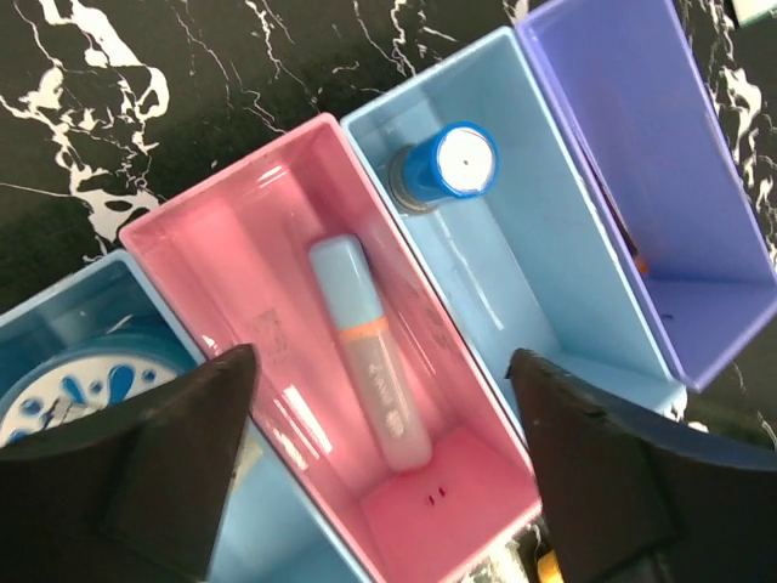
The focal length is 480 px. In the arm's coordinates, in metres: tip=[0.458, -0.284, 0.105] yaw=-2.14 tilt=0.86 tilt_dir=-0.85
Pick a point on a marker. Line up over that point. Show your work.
Marker: at (346, 292)
Spot straight below the gripper: (339, 331)
Offset right in the image ≈ 0.002 m
Offset up in the image ≈ 0.018 m
Image right, in the arm's axes = (cos(yaw), sin(yaw)) = (cos(-2.14), sin(-2.14)) = (-0.539, -0.842)
Image up, in the arm's axes = (-sin(yaw), cos(yaw)) = (0.842, -0.539)
Move = offset right × image right + offset up × image up = 0.002 × (-0.539, -0.842) + 0.018 × (0.842, -0.539) = (0.014, -0.011) m
Goal = tip + move = (0.458, -0.284) + (0.014, -0.011) = (0.472, -0.295) m
Distance to move = √(0.014² + (-0.011)²) = 0.018 m
Already lined up (within 0.02 m)? 0.018 < 0.02, so yes
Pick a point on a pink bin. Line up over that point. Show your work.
Pink bin: at (231, 255)
Spot straight below the gripper: (339, 331)
Offset right in the image ≈ -0.046 m
Offset up in the image ≈ 0.033 m
Image right, in the arm's axes = (cos(yaw), sin(yaw)) = (cos(-2.14), sin(-2.14)) = (-0.539, -0.842)
Image up, in the arm's axes = (-sin(yaw), cos(yaw)) = (0.842, -0.539)
Move = offset right × image right + offset up × image up = -0.046 × (-0.539, -0.842) + 0.033 × (0.842, -0.539) = (0.053, 0.021) m
Goal = tip + move = (0.458, -0.284) + (0.053, 0.021) = (0.511, -0.263) m
Distance to move = √(0.053² + 0.021²) = 0.057 m
Already lined up (within 0.02 m)? 0.057 ≥ 0.02, so no
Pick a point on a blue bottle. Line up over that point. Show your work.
Blue bottle: at (447, 164)
Spot straight below the gripper: (339, 331)
Offset right in the image ≈ 0.027 m
Offset up in the image ≈ 0.066 m
Image right, in the arm's axes = (cos(yaw), sin(yaw)) = (cos(-2.14), sin(-2.14)) = (-0.539, -0.842)
Image up, in the arm's axes = (-sin(yaw), cos(yaw)) = (0.842, -0.539)
Move = offset right × image right + offset up × image up = 0.027 × (-0.539, -0.842) + 0.066 × (0.842, -0.539) = (0.041, -0.058) m
Goal = tip + move = (0.458, -0.284) + (0.041, -0.058) = (0.499, -0.342) m
Distance to move = √(0.041² + (-0.058)²) = 0.071 m
Already lined up (within 0.02 m)? 0.071 ≥ 0.02, so no
